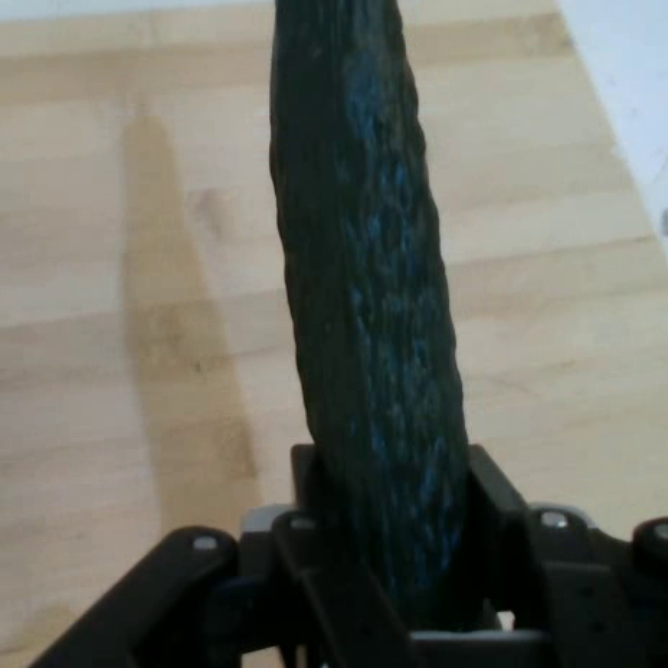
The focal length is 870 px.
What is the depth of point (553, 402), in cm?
33.3
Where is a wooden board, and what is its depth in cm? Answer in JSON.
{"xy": [33, 360], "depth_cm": 31.2}
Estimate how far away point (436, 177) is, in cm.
36.5
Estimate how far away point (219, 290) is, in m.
0.331
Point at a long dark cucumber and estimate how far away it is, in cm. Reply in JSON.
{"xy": [366, 281], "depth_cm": 15.1}
